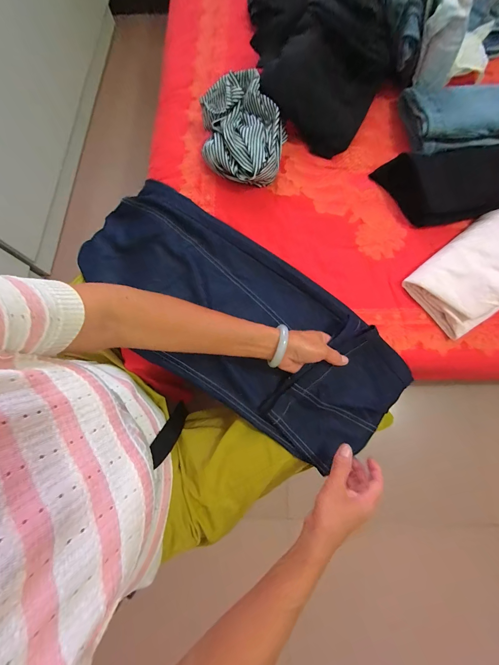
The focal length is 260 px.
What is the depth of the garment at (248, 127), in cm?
52.6
